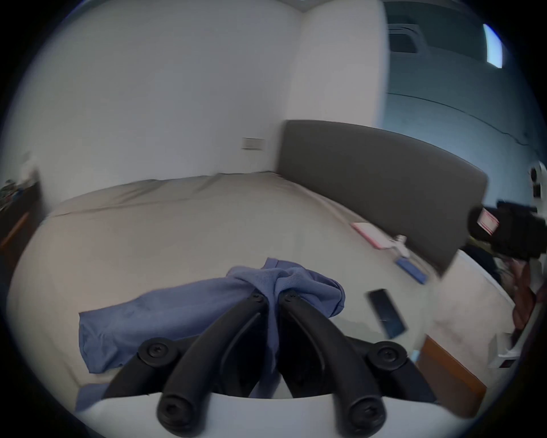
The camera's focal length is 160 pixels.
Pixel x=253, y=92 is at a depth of 1.023 m.
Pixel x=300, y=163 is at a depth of 1.148 m.
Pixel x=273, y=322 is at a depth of 0.090 m.
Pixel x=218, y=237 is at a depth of 0.524 m.
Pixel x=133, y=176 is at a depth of 0.838 m.
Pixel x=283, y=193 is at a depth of 0.989 m.
